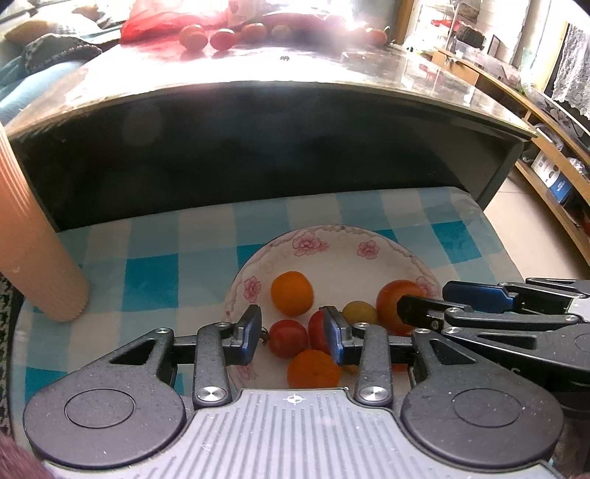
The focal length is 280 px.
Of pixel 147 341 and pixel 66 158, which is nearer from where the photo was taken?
pixel 147 341

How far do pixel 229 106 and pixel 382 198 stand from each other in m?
0.200

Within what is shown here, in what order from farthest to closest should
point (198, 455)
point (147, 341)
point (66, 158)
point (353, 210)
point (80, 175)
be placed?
1. point (353, 210)
2. point (80, 175)
3. point (66, 158)
4. point (147, 341)
5. point (198, 455)

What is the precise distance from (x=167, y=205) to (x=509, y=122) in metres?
0.412

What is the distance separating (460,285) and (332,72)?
0.198 metres

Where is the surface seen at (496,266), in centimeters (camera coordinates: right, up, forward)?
(25.0, -2.1, 27.5)

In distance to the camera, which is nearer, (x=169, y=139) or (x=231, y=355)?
(x=231, y=355)

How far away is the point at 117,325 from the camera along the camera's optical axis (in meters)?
0.195

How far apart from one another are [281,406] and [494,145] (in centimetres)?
39.7

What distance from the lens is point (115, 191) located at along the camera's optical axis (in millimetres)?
226

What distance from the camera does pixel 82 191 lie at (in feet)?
0.694

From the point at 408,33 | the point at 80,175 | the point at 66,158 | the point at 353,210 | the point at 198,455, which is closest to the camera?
the point at 198,455

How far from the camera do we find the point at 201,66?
0.189m

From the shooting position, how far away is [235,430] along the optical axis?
0.162 feet

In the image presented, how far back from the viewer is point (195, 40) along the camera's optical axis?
0.225m

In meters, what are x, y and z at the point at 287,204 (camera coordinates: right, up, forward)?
(-0.008, 0.047, 0.287)

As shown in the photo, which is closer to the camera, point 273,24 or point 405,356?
point 405,356

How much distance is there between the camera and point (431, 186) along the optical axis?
33.1cm

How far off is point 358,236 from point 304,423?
0.205 m

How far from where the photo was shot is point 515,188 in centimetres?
97.6

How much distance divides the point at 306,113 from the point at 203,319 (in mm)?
191

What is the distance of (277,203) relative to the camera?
28.6 centimetres

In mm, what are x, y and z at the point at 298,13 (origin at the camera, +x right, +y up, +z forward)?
(5, 337, 287)
